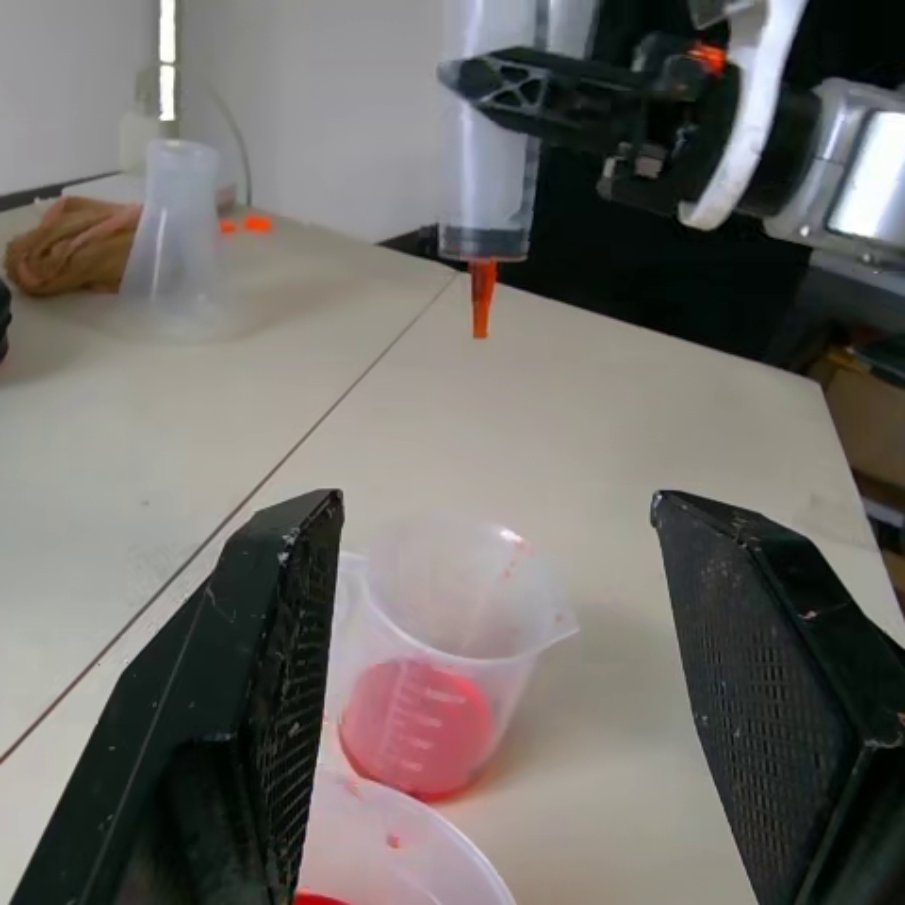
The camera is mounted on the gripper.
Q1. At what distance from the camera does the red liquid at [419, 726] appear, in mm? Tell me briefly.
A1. The depth of the red liquid at [419, 726] is 263 mm.

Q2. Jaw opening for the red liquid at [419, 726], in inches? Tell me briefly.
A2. For the red liquid at [419, 726], the width is 2.2 in.

